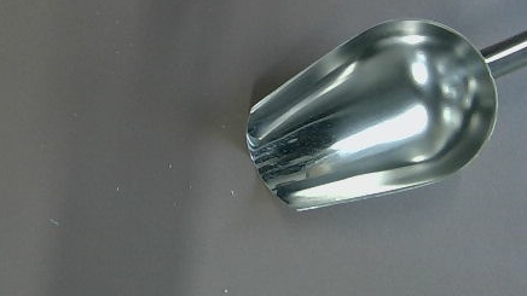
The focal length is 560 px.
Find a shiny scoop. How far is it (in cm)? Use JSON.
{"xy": [394, 110], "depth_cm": 33.9}
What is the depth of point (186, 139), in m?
0.366
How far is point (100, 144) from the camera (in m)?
0.369
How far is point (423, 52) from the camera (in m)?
0.331
